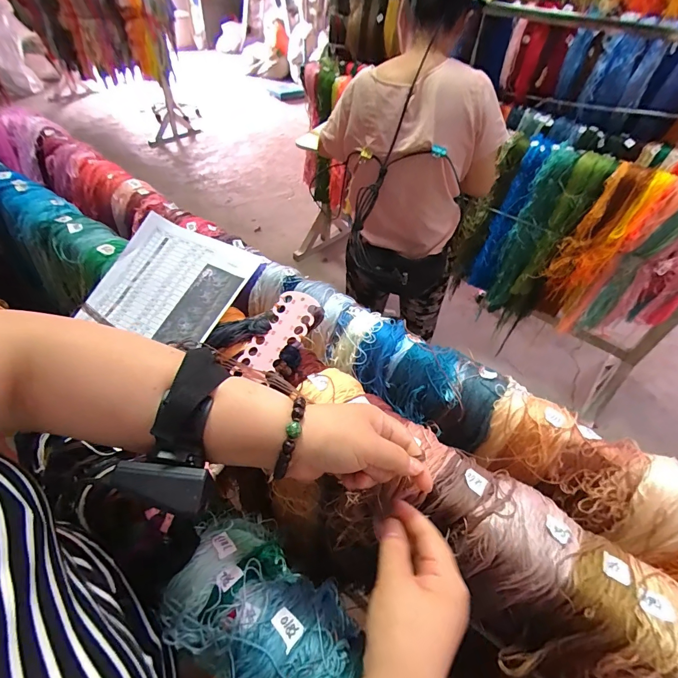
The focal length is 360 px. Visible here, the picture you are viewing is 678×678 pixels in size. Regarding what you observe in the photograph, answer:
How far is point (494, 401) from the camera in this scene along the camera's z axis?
494 mm

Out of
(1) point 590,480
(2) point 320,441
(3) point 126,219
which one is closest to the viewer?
(2) point 320,441

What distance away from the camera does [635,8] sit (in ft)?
3.918

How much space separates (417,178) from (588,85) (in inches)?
36.79

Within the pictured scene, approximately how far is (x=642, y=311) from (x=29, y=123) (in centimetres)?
206.9

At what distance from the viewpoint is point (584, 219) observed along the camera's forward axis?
4.273ft

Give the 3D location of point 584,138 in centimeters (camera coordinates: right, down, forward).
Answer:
(93.2, -76.4, 137.9)

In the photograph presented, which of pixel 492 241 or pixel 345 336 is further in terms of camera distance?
pixel 492 241

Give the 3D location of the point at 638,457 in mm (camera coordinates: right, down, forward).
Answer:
(358, 142, 434)

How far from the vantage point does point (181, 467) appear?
26.5 cm

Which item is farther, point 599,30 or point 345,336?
point 599,30

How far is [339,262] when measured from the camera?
2.530m

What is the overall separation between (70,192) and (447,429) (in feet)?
3.534

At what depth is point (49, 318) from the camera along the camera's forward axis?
280mm

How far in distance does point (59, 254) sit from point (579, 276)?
162.4 centimetres

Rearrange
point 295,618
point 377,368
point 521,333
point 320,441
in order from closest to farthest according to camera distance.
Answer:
point 320,441 → point 295,618 → point 377,368 → point 521,333

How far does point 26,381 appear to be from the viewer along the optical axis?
24.8cm

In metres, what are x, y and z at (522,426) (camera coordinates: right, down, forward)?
(0.241, 0.114, 0.476)

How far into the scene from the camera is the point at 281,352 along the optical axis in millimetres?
422

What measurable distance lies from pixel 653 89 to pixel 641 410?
1398 mm

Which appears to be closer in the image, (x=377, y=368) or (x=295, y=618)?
(x=295, y=618)

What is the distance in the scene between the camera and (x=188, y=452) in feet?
0.908

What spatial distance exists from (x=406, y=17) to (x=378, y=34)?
1218 millimetres
